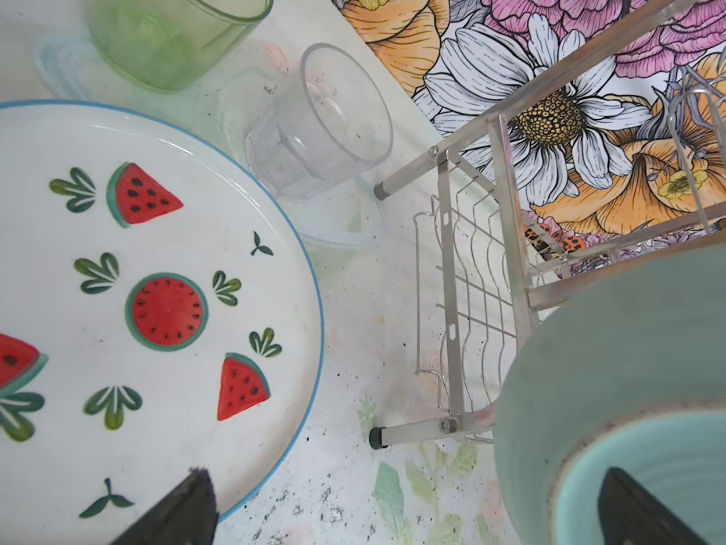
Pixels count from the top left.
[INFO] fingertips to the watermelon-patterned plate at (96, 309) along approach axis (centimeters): 10.2
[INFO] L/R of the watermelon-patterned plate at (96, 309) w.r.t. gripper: left
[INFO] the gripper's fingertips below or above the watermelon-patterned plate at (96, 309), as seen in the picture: below
